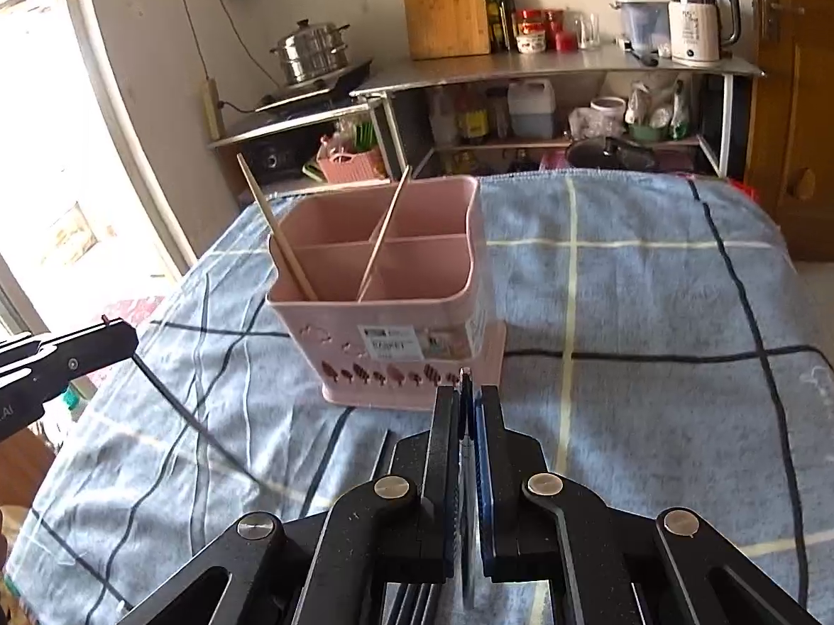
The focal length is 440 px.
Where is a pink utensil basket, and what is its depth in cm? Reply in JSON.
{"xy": [422, 321], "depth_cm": 26.4}
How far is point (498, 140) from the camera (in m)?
1.54
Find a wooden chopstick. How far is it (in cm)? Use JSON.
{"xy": [300, 279], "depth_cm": 31.4}
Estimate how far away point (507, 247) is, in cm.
46.5
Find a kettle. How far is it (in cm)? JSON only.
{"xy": [695, 14], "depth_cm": 84.0}
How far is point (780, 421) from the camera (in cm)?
23.8
